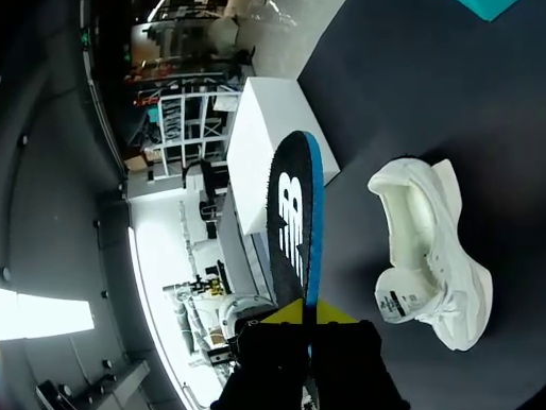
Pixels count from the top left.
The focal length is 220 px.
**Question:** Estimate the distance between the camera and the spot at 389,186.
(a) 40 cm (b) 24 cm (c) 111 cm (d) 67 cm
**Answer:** b

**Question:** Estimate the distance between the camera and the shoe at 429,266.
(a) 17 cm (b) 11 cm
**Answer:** a

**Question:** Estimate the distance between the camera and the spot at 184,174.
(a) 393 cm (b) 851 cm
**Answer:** a

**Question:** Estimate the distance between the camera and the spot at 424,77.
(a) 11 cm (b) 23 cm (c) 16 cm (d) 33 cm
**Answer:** b

